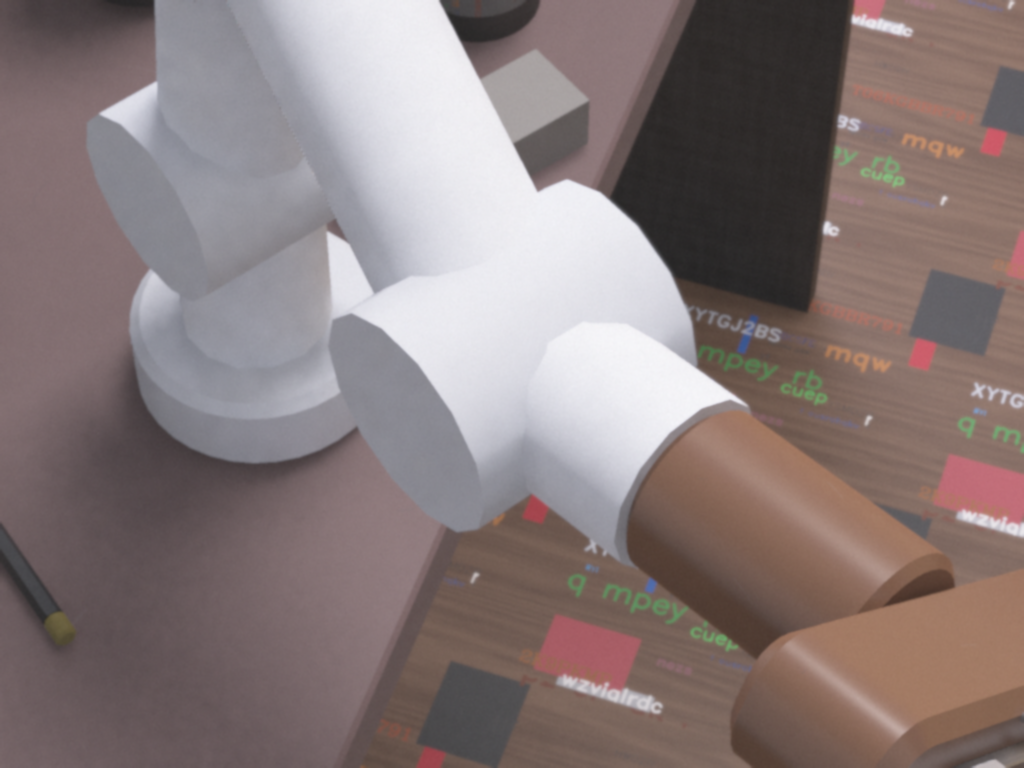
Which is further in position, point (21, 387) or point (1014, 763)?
point (21, 387)

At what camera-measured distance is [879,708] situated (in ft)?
2.216

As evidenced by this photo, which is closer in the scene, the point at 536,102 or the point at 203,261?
the point at 203,261

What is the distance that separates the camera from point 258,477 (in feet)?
3.458

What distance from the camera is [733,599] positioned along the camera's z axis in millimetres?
752

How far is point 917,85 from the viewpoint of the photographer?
2.022 meters

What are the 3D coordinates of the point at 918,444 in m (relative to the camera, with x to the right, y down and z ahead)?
(0.260, 0.039, 1.832)

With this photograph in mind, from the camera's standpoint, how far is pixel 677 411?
773 millimetres

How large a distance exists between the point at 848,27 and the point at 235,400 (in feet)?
2.495

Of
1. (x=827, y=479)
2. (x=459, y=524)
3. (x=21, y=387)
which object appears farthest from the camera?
(x=21, y=387)

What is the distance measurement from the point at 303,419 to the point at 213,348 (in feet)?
0.136

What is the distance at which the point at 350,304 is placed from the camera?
1059 millimetres

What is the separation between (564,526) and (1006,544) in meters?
0.276

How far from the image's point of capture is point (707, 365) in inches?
73.66

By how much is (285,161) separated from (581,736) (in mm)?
809

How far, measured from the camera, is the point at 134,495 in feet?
3.442

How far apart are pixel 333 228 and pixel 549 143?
3.63 inches

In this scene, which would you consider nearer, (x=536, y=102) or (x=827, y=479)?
(x=827, y=479)

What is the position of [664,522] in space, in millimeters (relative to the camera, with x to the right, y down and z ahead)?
(41, 37, 763)

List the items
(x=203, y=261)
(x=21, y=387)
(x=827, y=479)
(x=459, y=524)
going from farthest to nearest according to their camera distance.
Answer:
1. (x=21, y=387)
2. (x=203, y=261)
3. (x=459, y=524)
4. (x=827, y=479)

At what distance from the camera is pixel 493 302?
79.3 cm

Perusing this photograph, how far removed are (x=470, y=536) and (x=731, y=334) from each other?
9.23 inches

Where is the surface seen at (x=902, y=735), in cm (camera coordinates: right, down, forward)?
(9.1, 8.2, 67.0)
